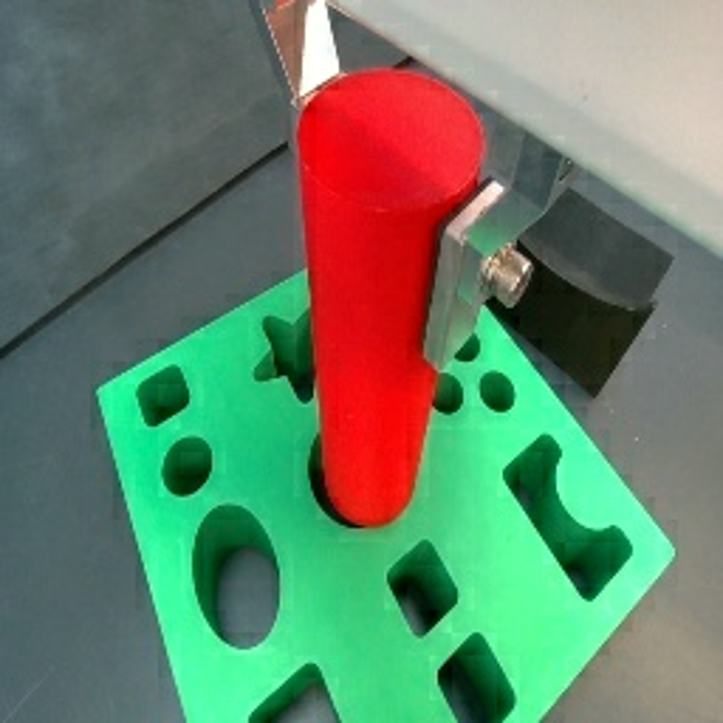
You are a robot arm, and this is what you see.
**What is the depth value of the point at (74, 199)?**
34.0 cm

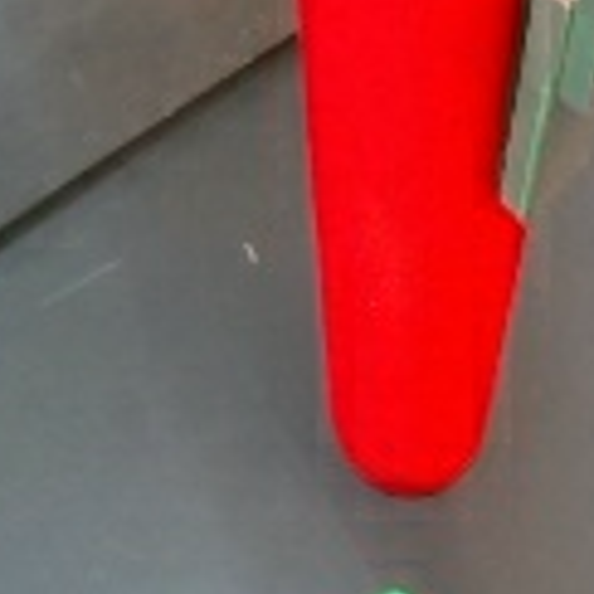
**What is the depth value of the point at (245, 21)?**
29.4 cm

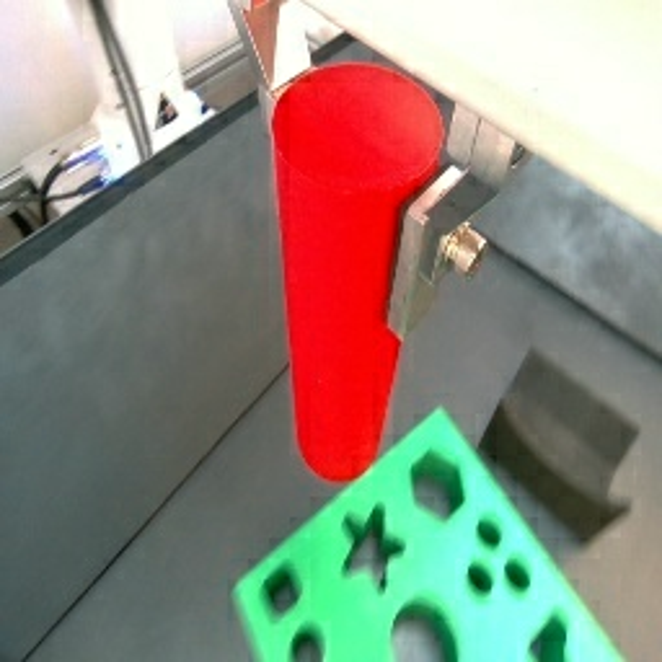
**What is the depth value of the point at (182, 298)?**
41.6 cm

